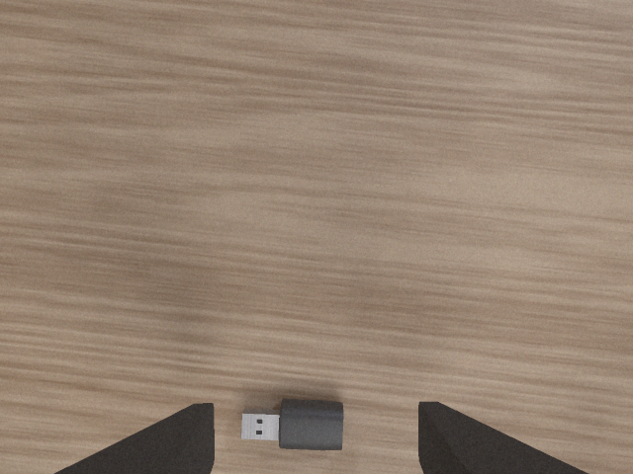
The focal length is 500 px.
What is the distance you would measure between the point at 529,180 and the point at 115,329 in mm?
144

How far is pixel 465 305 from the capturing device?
0.537 ft

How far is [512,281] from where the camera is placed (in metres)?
0.163

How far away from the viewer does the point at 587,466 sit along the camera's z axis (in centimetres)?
16.5

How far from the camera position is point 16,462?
16.5 cm

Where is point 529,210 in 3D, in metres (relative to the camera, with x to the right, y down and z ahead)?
(0.069, -0.009, 0.163)

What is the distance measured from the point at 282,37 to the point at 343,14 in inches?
0.83

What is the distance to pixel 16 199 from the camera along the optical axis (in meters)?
0.163

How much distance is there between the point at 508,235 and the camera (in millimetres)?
163

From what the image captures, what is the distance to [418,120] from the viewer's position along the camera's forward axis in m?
0.162

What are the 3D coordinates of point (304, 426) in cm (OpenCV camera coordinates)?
(-0.4, 5.8, 15.4)

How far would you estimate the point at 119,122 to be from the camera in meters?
0.163

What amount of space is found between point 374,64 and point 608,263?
100 millimetres
